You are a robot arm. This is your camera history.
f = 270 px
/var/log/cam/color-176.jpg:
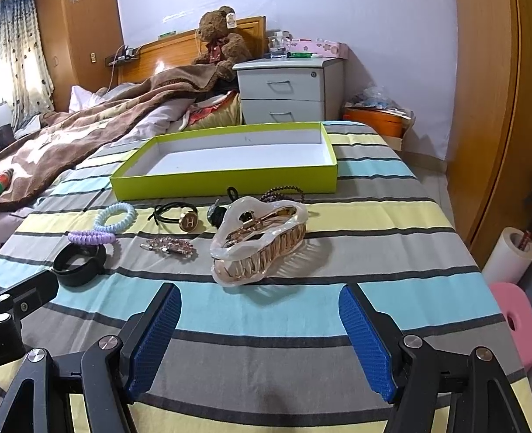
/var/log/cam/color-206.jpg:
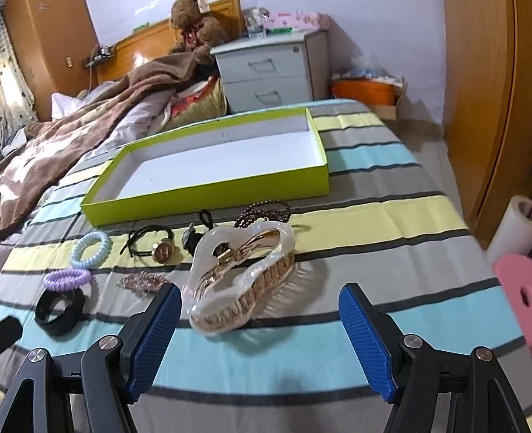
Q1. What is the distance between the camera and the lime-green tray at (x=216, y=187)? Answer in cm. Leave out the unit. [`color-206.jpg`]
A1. 23.4

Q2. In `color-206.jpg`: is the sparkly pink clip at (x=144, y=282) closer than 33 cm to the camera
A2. Yes.

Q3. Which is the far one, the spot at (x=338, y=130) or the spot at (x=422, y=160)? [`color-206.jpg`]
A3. spot at (x=422, y=160)

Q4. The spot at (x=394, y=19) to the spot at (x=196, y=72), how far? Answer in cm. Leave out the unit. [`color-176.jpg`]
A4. 106.0

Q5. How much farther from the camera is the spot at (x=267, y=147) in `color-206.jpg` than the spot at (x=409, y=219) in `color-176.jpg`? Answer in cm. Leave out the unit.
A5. 9.4

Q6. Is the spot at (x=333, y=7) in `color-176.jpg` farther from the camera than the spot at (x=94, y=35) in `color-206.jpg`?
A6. No.

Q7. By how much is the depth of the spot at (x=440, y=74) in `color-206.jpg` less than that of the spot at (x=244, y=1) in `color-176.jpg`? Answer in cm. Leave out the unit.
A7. 23.5

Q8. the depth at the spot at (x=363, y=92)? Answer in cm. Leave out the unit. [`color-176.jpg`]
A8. 120.4

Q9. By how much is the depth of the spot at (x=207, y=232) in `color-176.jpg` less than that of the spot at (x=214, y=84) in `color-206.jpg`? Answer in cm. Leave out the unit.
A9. 82.3

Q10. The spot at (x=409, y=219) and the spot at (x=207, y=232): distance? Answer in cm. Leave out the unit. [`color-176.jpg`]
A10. 19.5

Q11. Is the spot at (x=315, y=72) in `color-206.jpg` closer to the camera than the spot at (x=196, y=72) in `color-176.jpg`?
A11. Yes.

